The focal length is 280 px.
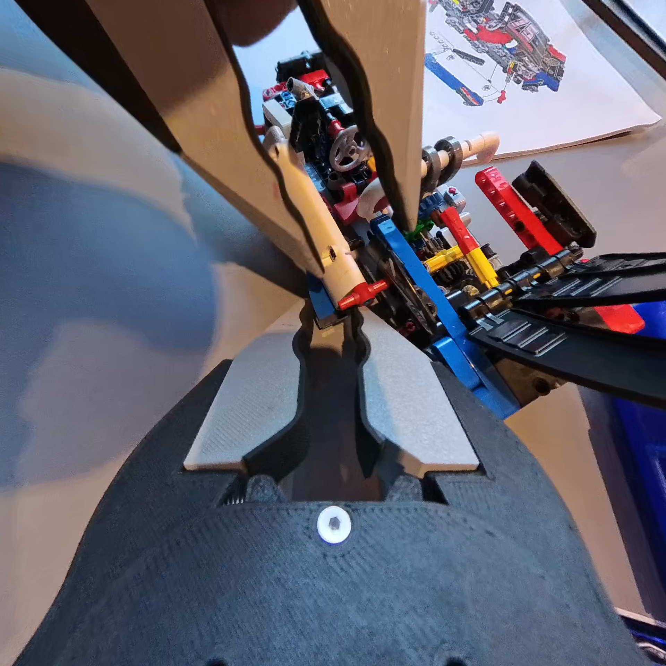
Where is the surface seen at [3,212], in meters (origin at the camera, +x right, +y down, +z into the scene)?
(-0.209, -0.076, 0.177)

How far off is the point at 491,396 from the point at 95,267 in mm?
225

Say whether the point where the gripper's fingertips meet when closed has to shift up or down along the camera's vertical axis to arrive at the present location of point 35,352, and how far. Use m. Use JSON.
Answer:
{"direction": "down", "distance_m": 0.025}

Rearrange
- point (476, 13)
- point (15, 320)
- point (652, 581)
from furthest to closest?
1. point (476, 13)
2. point (15, 320)
3. point (652, 581)

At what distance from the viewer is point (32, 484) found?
137 millimetres

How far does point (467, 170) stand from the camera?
0.206 metres

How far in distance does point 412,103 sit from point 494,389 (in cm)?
10.5

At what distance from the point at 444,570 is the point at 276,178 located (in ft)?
0.350

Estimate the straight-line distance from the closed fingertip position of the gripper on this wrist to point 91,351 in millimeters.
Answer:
137

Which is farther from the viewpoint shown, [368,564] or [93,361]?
[93,361]

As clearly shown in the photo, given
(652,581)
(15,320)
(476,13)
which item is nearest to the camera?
(652,581)

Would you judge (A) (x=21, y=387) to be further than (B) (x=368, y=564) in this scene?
Yes

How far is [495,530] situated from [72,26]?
0.144 metres

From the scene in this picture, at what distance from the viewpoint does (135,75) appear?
2.87 inches

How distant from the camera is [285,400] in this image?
0.079 metres

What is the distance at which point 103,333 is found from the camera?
15.9 cm

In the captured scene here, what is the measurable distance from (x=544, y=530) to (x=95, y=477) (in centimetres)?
18.3

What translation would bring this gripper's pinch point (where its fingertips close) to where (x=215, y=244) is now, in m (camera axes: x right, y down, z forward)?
(-0.075, -0.042, 0.026)

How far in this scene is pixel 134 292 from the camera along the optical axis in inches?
6.57

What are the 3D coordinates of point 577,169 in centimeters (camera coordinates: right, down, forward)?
(18.3, -12.3, 20.9)

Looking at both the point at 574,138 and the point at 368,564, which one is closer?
the point at 368,564

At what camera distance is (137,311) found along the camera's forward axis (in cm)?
16.4

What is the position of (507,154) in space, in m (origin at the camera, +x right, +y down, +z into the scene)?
(0.130, -0.133, 0.208)

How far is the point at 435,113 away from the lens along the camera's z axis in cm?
21.7

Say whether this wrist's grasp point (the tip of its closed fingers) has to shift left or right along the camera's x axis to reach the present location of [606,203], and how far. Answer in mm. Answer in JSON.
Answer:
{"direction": "right", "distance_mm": 198}

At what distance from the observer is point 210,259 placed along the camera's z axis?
0.576 ft

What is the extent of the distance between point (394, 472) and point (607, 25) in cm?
44.4
